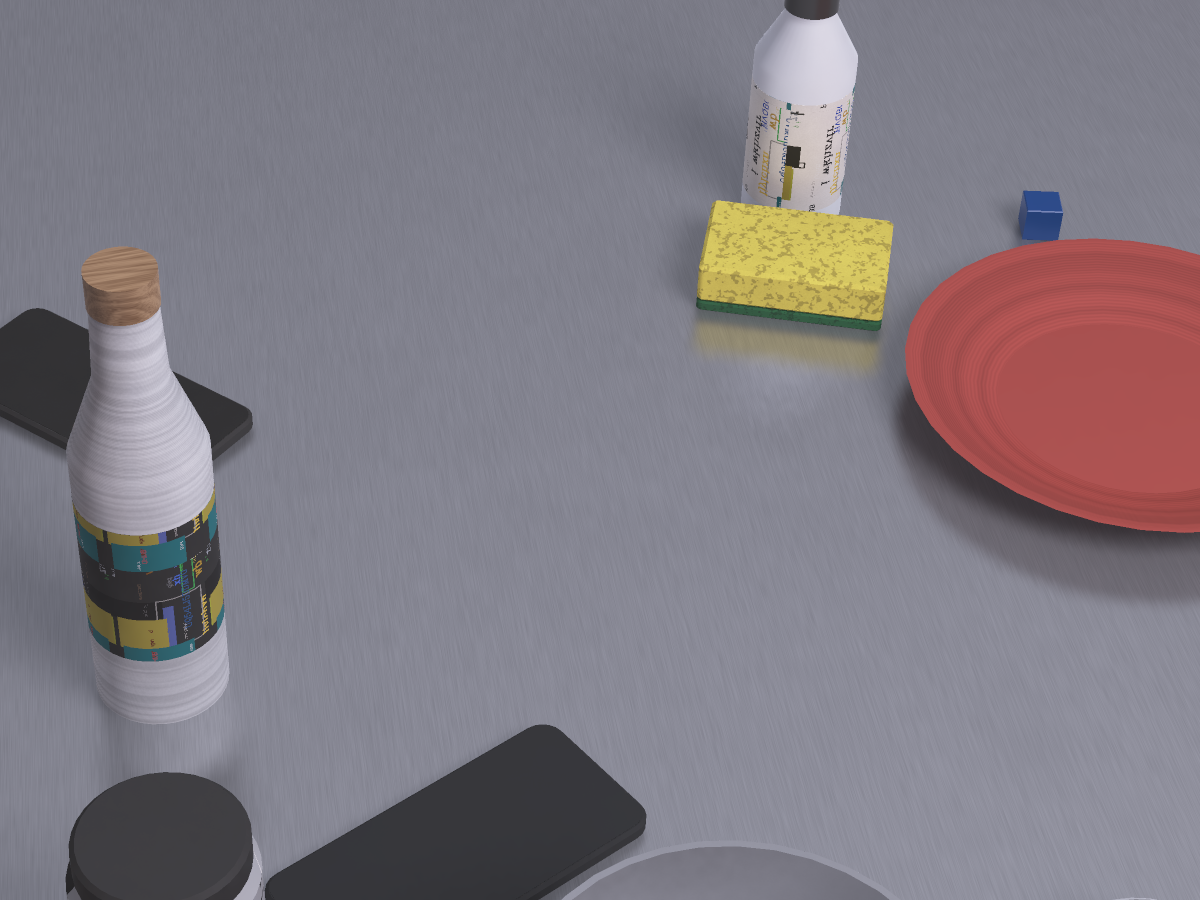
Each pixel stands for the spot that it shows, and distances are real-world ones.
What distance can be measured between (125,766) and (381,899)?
0.462ft

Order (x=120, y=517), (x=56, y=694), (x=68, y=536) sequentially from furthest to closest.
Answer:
(x=68, y=536) > (x=56, y=694) > (x=120, y=517)

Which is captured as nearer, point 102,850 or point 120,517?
point 102,850

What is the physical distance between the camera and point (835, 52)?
1368mm

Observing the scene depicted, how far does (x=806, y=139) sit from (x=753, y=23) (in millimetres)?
235

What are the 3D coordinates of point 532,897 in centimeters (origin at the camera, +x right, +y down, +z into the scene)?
(-2.8, 18.7, 105.8)

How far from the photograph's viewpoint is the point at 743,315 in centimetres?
137.4

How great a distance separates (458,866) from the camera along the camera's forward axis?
106.6 centimetres

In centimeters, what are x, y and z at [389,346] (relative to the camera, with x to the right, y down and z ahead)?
(-11.2, -5.5, 134.2)

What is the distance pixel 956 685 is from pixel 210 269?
0.483 m

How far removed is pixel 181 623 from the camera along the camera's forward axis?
1.096 m

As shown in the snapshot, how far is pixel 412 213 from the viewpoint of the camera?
4.702 ft

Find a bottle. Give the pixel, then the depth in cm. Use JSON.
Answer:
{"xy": [144, 507], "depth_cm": 104.7}

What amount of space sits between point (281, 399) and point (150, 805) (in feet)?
1.360

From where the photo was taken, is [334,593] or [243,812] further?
[334,593]

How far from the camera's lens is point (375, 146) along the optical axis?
4.864ft

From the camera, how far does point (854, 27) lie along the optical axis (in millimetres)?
1604

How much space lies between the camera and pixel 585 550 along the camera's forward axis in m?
1.228

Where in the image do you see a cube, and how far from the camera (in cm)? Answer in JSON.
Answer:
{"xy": [1040, 215], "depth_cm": 142.5}
